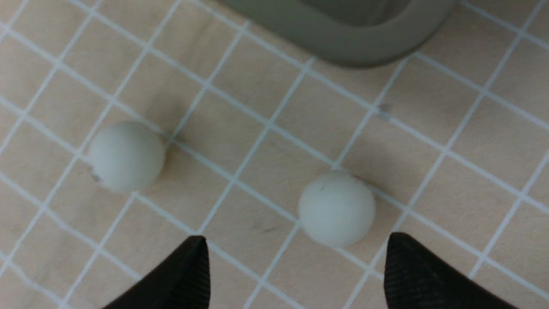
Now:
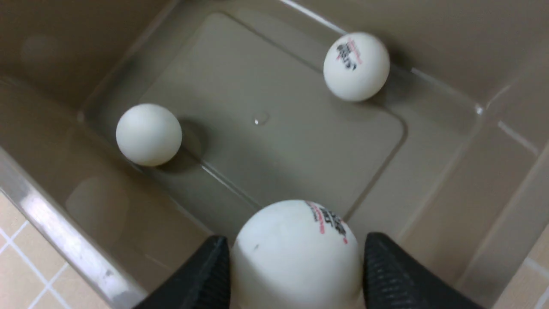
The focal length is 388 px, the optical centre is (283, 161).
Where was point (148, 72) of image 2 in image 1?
out of view
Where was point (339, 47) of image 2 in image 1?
out of view
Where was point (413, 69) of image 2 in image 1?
out of view
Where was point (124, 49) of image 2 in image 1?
out of view
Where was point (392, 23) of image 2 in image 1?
out of view
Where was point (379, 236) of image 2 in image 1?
on the gripper
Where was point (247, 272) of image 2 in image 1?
moved
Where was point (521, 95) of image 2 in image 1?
out of view
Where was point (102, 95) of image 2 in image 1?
out of view
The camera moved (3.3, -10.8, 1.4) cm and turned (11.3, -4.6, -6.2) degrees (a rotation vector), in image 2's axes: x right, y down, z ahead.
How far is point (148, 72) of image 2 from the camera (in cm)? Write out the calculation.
Match in image 1: out of view, so can't triangulate
Depth by eye ≈ 29.4 cm
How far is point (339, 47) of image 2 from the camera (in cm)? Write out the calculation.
Match in image 1: out of view, so can't triangulate
Depth by eye ≈ 23.2 cm
